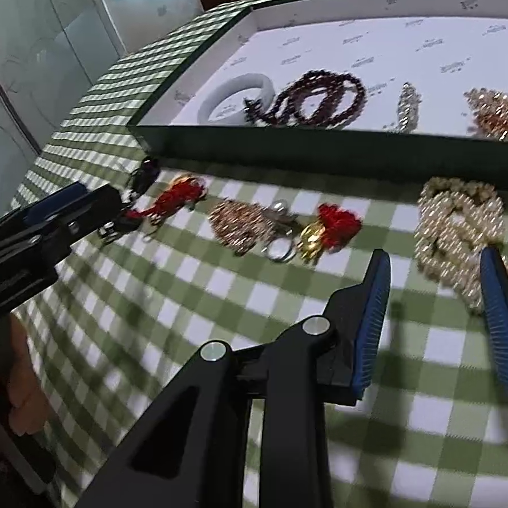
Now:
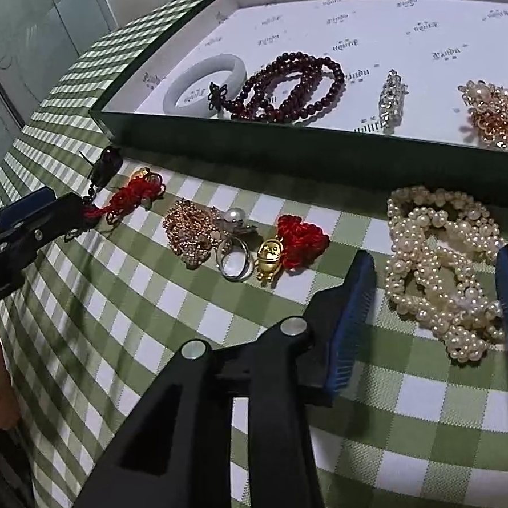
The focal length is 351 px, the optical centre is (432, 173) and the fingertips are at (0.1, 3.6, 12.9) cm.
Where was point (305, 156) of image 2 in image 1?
[335, 157]
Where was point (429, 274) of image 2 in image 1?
[449, 240]
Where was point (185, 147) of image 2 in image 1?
[224, 154]
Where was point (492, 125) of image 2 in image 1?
[494, 124]
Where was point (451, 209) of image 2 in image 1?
[466, 194]
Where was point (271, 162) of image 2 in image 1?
[305, 163]
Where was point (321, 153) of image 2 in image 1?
[349, 153]
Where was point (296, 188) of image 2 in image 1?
[330, 184]
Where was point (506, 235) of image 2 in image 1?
out of view
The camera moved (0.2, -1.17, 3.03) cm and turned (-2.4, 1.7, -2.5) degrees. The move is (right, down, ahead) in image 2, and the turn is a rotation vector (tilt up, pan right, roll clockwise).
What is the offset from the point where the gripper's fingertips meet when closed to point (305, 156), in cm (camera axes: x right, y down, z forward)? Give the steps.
Match in image 1: (335, 157)
Lens distortion: too large to triangulate
Depth ≈ 14.1 cm
Right of the camera ≈ -5.4 cm
Down from the camera ≈ -0.7 cm
Offset = (right, down, depth) − fingertips = (-5.4, -0.7, 14.1) − (0.1, 3.6, 12.9) = (-5.5, -4.3, 1.2) cm
Is that point where the fingertips would close? no
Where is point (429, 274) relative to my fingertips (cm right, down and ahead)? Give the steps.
Match in image 1: (449, 240)
Lens distortion: small
Without the rotation = (449, 240) rotated by (2.4, -1.7, 2.5) degrees = (436, 225)
Disparity in y = 225 − 274 = -49 px
Pixels from centre = 225 − 173 = 52 px
Depth = (focal length × move down − pixels from centre × move ahead) ÷ disparity = (351 × (-1.17) − 52 × 3.03) ÷ (-49) = (-410.67 − 157.56) ÷ (-49) = -568.23 ÷ (-49) = 11.6 cm
Right of the camera = (x − centre x) × depth ÷ focal length = (429 − 432) × 11.6 ÷ 351 = -0.1 cm
Down from the camera = (y − centre y) × depth ÷ focal length = (274 − 173) × 11.6 ÷ 351 = 3.3 cm
Offset = (right, down, depth) − fingertips = (-0.1, 3.3, 11.6) − (0.1, 3.6, 12.9) = (-0.2, -0.3, -1.3) cm
Is that point where the fingertips would close? yes
